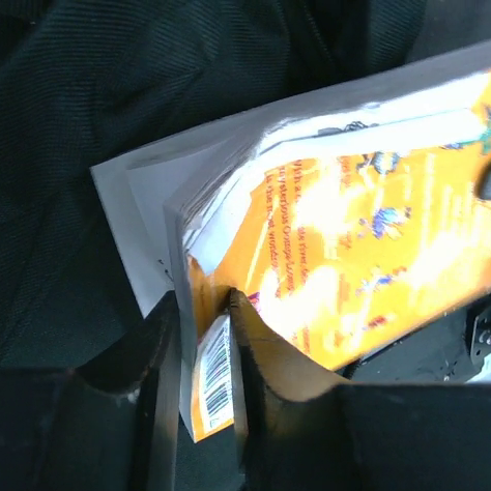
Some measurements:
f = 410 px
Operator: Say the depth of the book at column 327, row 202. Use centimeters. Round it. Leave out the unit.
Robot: 14
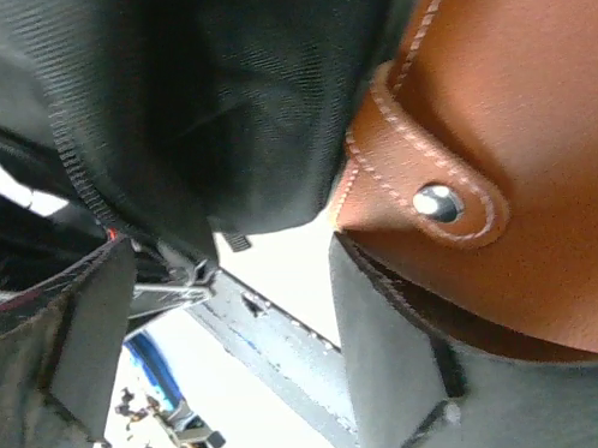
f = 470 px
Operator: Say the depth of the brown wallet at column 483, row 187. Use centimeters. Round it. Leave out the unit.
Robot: 9
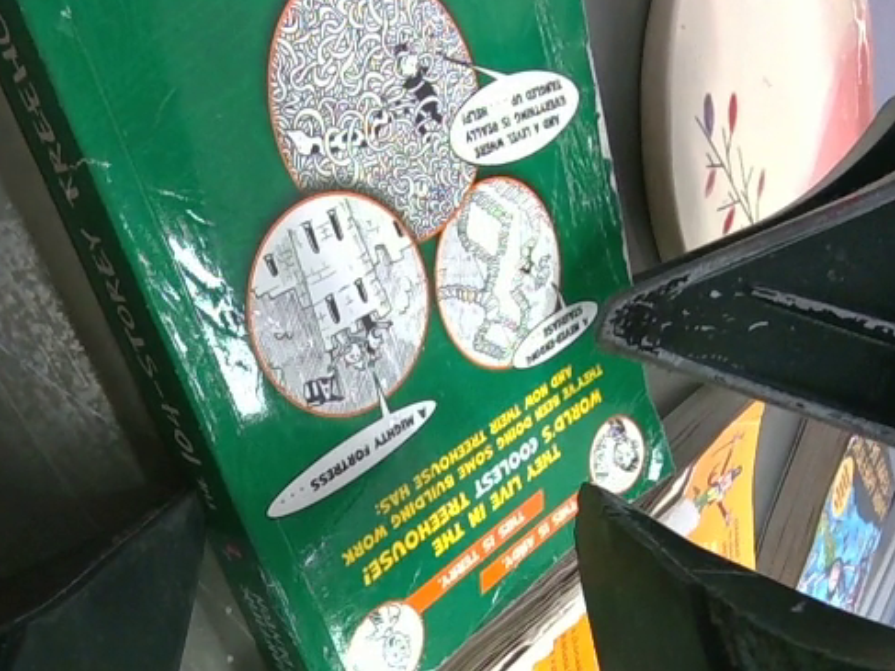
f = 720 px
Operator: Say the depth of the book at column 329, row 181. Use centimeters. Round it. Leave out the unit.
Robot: 14
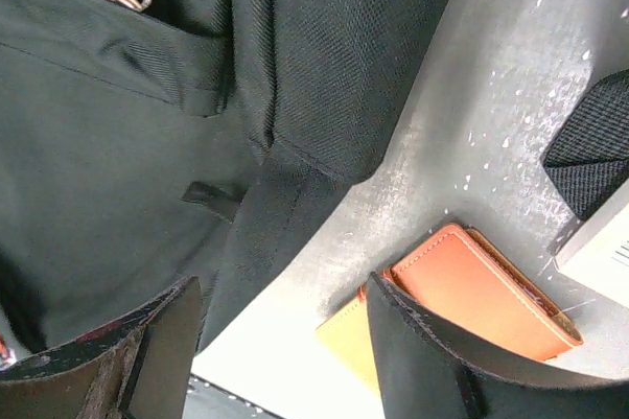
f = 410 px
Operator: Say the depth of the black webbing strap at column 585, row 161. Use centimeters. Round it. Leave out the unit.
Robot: 16
